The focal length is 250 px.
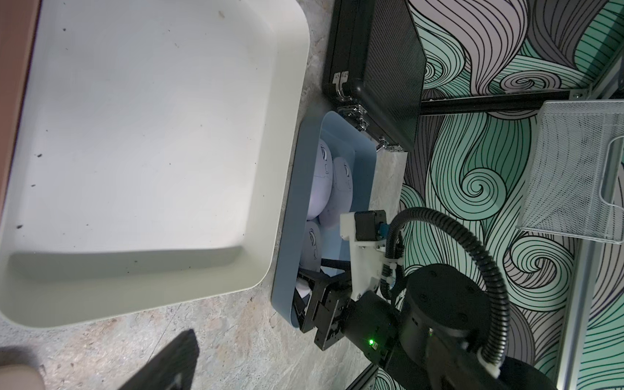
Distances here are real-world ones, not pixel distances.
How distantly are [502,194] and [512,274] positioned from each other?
193 millimetres

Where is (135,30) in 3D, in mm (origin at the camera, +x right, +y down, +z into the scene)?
(-124, -109, 174)

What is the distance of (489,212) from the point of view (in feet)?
2.180

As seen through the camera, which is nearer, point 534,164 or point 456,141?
point 534,164

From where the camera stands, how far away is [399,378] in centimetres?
22.2

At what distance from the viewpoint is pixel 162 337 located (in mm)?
218

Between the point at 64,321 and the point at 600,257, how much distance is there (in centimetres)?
86.7

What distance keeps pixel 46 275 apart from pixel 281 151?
7.75 inches

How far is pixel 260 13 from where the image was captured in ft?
0.825

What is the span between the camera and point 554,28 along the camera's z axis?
44.2 centimetres

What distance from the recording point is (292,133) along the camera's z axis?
0.259 meters

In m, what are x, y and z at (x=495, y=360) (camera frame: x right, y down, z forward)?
(0.124, 0.104, 0.163)

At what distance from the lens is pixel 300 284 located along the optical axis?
0.313m

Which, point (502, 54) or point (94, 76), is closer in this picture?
point (94, 76)

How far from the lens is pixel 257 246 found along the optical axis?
0.875ft

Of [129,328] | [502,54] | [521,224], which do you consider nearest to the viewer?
[129,328]

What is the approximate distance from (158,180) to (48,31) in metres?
0.099

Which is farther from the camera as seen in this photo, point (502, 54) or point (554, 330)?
point (554, 330)

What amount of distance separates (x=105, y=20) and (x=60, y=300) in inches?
6.62

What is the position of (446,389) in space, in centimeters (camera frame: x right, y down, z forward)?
(4.5, 6.0, 8.0)

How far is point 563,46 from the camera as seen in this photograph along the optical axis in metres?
0.473

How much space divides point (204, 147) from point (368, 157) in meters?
0.313

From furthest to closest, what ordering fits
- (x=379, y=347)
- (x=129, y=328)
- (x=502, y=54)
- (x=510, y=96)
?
1. (x=510, y=96)
2. (x=502, y=54)
3. (x=379, y=347)
4. (x=129, y=328)
